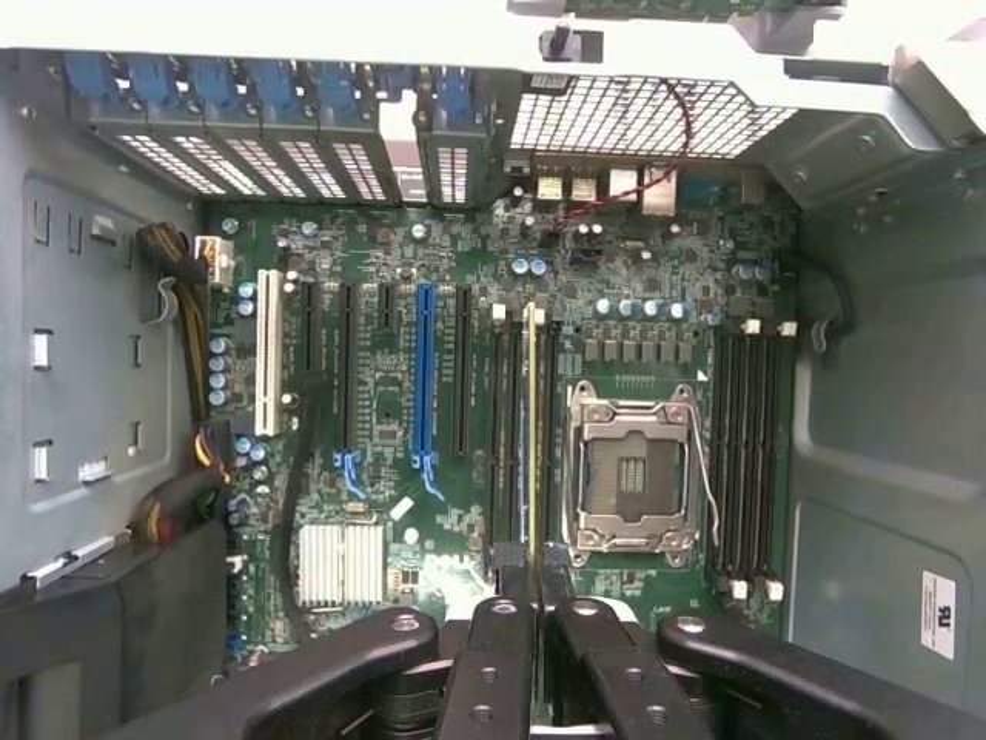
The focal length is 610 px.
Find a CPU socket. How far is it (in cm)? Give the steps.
Position in the image: (632, 489)
Edge pixels: (631, 550), (633, 400)
Apparent size = √((633 - 631)² + (550 - 400)²) = 150 px
Real size ≈ 8.3 cm
Depth = focal length × real size / apparent size = 610 × 8.3 / 150 = 33.8 cm
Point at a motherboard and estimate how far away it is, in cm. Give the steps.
Position in the image: (442, 384)
Edge pixels: (235, 434), (788, 401)
Apparent size = √((788 - 235)² + (434 - 401)²) = 554 px
Real size ≈ 30.5 cm
Depth = focal length × real size / apparent size = 610 × 30.5 / 554 = 33.6 cm
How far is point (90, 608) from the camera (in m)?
0.204
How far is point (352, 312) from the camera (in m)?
0.323
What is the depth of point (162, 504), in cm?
25.7
